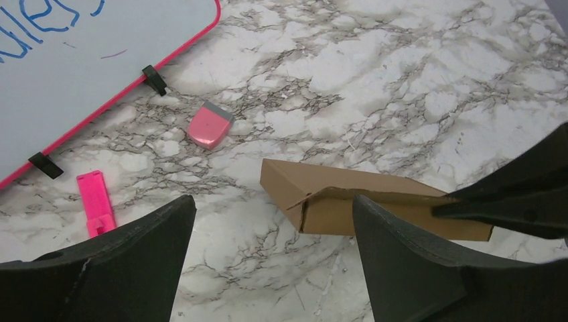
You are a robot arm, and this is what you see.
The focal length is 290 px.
How broad is the pink eraser at (209, 124) in cm? Reply in plain English. The breadth of the pink eraser at (209, 124) is about 4.4cm.
Which one is deeper in the image, the pink eraser at (209, 124) or the cardboard at (312, 190)? Reply in plain English. When the cardboard at (312, 190) and the pink eraser at (209, 124) are compared by camera distance, the farther is the pink eraser.
